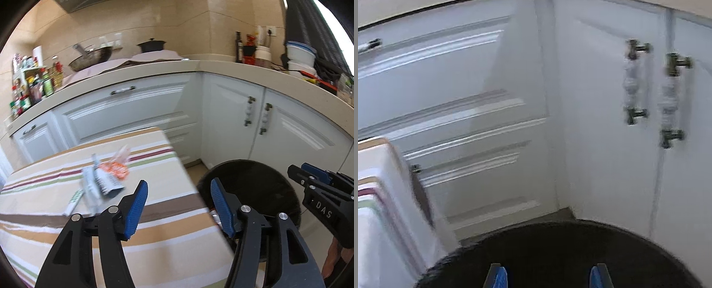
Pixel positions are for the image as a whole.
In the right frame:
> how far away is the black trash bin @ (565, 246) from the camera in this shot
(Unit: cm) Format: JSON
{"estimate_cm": 33.0}
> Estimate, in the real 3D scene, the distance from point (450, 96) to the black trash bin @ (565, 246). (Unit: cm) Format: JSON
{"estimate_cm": 50.5}
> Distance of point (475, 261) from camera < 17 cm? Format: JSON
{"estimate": false}
